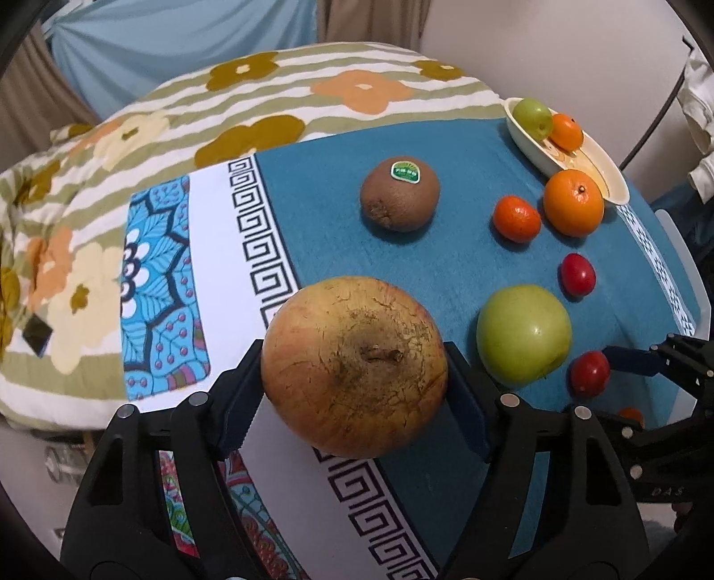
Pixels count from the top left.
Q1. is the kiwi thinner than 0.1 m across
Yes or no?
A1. yes

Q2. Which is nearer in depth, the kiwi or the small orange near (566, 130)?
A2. the kiwi

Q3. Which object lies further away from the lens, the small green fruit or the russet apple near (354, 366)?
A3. the small green fruit

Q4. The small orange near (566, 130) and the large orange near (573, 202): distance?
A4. 0.178 m

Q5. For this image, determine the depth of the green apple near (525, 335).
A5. 0.103 m

